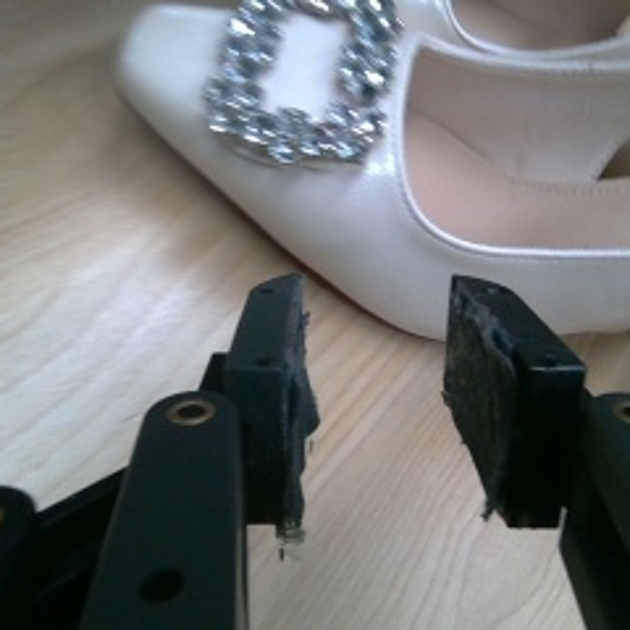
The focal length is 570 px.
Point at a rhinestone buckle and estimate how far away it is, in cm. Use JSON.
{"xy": [284, 137], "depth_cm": 12.9}
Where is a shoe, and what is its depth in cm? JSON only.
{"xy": [355, 211], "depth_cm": 13.4}
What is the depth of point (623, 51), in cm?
15.7
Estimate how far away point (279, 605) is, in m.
0.128
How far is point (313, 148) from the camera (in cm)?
12.8
